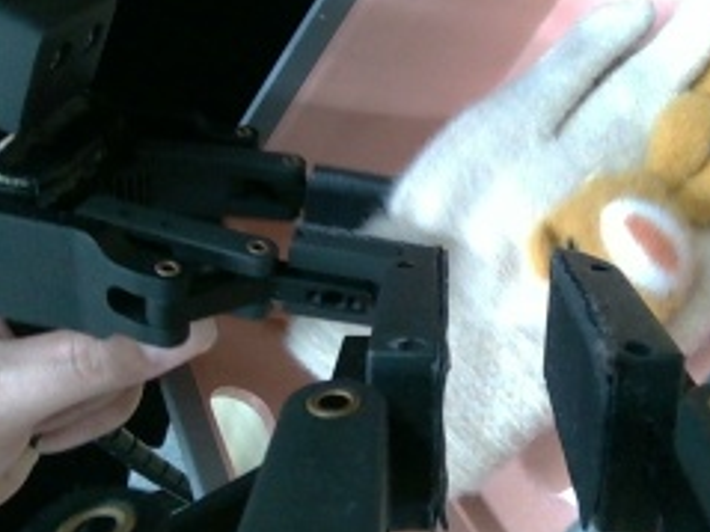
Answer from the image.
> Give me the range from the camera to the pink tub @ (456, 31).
The pink tub @ (456, 31) sits about 25.2 centimetres away.
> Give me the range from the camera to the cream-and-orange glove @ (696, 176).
The cream-and-orange glove @ (696, 176) sits about 16.1 centimetres away.
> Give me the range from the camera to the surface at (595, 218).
The surface at (595, 218) sits about 15.3 centimetres away.
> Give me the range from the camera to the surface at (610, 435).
The surface at (610, 435) sits about 6.8 centimetres away.
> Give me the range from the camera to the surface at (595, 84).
The surface at (595, 84) sits about 18.9 centimetres away.
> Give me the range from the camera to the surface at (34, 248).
The surface at (34, 248) sits about 15.4 centimetres away.
